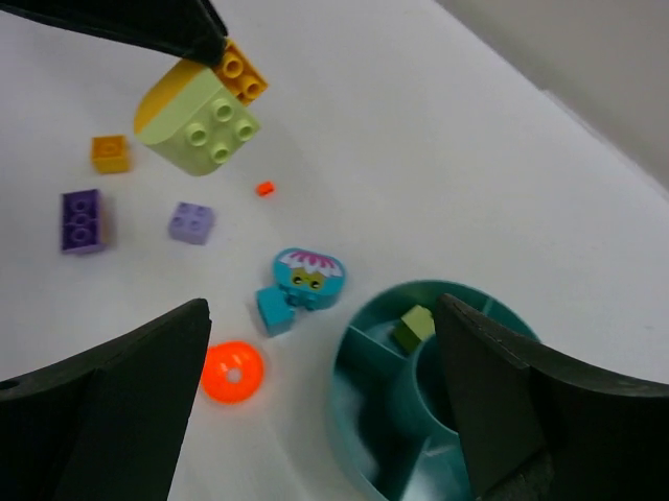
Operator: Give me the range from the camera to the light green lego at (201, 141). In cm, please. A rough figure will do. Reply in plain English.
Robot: Looking through the camera, the light green lego at (201, 141) is about 19 centimeters away.
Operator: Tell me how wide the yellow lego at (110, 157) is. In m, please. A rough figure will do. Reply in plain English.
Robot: For the yellow lego at (110, 157), the width is 0.04 meters.
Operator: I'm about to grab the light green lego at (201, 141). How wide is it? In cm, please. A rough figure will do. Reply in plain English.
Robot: For the light green lego at (201, 141), the width is 4 centimeters.
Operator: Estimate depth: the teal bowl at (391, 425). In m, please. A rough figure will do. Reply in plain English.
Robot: The camera sees the teal bowl at (391, 425) at a depth of 0.28 meters.
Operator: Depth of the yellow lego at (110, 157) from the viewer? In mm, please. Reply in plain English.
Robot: The z-distance from the camera to the yellow lego at (110, 157) is 402 millimeters.
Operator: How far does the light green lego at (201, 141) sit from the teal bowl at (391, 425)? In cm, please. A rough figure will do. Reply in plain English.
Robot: Between the teal bowl at (391, 425) and the light green lego at (201, 141), the distance is 21 centimeters.
